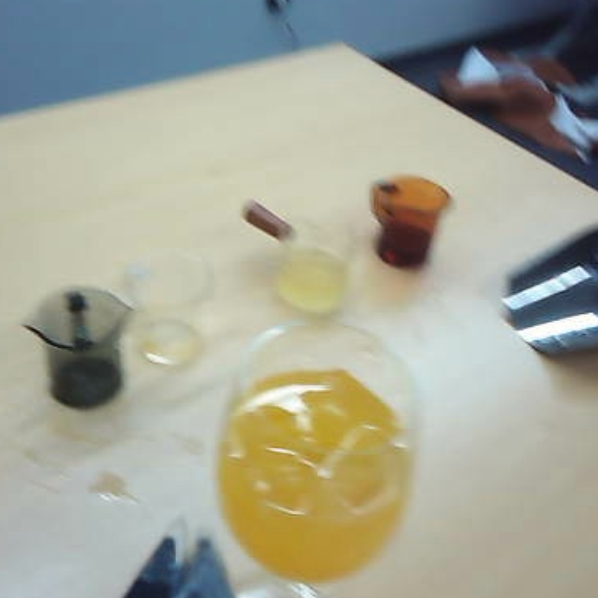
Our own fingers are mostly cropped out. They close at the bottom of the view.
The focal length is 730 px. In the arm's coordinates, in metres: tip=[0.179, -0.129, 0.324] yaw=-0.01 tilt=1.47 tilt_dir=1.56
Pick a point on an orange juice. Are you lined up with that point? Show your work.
Orange juice: at (313, 466)
Spot straight below the gripper: below the image
Offset right in the image: about 0.033 m
Offset up in the image: about 0.120 m
Image right, in the arm's axes = (cos(yaw), sin(yaw)) = (cos(-0.01), sin(-0.01)) = (1.000, -0.010)
Image up, in the arm's axes = (-sin(yaw), cos(yaw)) = (0.010, 1.000)
Move = offset right * image right + offset up * image up = 0.033 * (1.000, -0.010) + 0.120 * (0.010, 1.000) = (0.034, 0.120) m
Target = tip + move = (0.179, -0.129) + (0.034, 0.120) = (0.213, -0.009) m
Distance to move = sqrt(0.034^2 + 0.120^2) = 0.125 m
Lined up (within 0.02 m)? 0.125 >= 0.02, so no
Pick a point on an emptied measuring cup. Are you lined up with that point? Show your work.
Emptied measuring cup: at (81, 321)
Spot straight below the gripper: below the image
Offset right in the image: about -0.108 m
Offset up in the image: about 0.339 m
Image right, in the arm's axes = (cos(yaw), sin(yaw)) = (cos(-0.01), sin(-0.01)) = (1.000, -0.010)
Image up, in the arm's axes = (-sin(yaw), cos(yaw)) = (0.010, 1.000)
Move = offset right * image right + offset up * image up = -0.108 * (1.000, -0.010) + 0.339 * (0.010, 1.000) = (-0.105, 0.340) m
Target = tip + move = (0.179, -0.129) + (-0.105, 0.340) = (0.074, 0.211) m
Distance to move = sqrt((-0.105)^2 + 0.340^2) = 0.356 m
Lined up (within 0.02 m)? 0.356 >= 0.02, so no
